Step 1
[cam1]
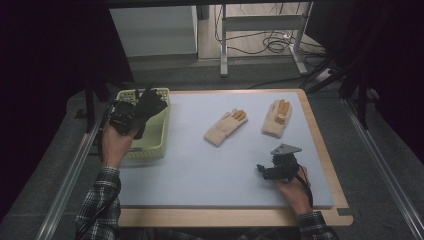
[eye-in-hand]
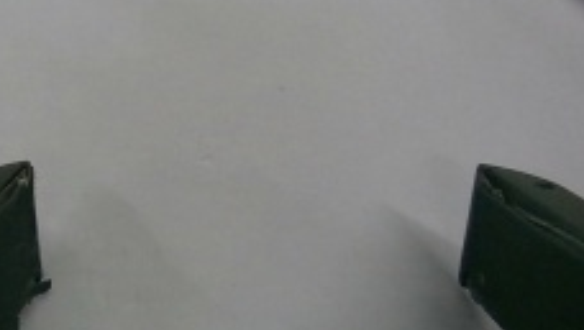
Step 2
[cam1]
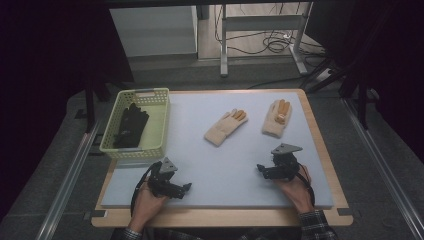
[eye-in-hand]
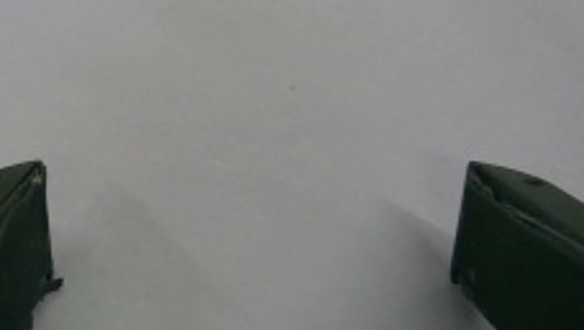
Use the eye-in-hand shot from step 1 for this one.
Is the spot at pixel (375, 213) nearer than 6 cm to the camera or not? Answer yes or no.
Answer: No
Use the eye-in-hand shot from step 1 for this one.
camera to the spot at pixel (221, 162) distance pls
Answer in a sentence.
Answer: The z-distance from the camera to the spot at pixel (221, 162) is 11.5 cm.
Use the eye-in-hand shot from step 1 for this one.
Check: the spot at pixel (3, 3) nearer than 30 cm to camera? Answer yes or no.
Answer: Yes
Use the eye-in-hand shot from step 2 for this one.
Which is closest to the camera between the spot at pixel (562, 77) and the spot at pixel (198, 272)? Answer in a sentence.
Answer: When the spot at pixel (562, 77) and the spot at pixel (198, 272) are compared by distance to the camera, the closer is the spot at pixel (198, 272).
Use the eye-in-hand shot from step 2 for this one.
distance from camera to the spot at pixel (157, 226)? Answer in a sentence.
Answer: Measured from the camera, the spot at pixel (157, 226) is 10.7 cm away.
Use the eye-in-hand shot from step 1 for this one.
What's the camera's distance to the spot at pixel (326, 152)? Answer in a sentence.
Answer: The distance between the camera and the spot at pixel (326, 152) comes out to 12.1 cm.
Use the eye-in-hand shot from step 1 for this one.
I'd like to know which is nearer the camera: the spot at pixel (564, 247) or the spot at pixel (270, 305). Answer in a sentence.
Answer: Measured from the camera, the closer of the spot at pixel (564, 247) and the spot at pixel (270, 305) is the spot at pixel (564, 247).
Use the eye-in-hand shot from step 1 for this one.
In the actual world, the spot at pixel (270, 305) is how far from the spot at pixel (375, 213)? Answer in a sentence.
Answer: The straight-line distance between the spot at pixel (270, 305) and the spot at pixel (375, 213) is 2.9 cm.
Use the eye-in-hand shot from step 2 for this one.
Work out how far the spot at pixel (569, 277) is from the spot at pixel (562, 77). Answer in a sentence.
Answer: A string stretched from the spot at pixel (569, 277) to the spot at pixel (562, 77) would measure 8.2 cm.
